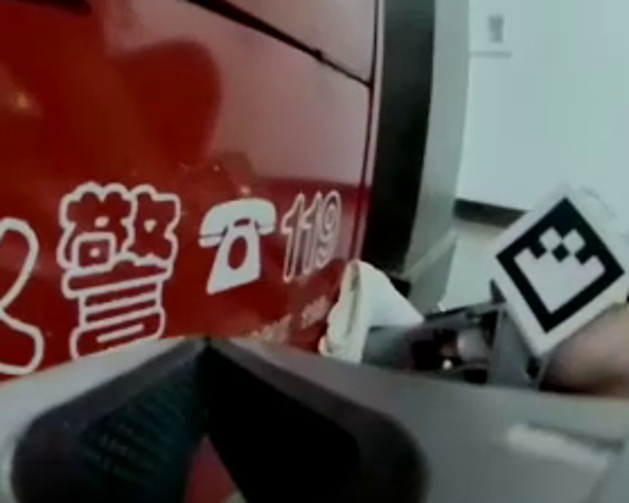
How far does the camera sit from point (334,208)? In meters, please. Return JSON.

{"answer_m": 0.217}

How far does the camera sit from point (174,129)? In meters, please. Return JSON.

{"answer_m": 0.098}

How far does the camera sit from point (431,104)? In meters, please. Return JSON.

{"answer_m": 0.423}

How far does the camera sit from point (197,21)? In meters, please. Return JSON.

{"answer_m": 0.094}

